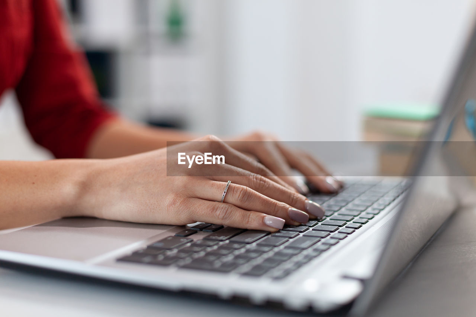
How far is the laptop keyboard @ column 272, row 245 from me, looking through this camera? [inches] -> 21.4 inches from the camera.
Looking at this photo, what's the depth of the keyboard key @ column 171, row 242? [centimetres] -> That's 55.2 centimetres.
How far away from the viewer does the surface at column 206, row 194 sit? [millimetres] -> 629 millimetres or so.
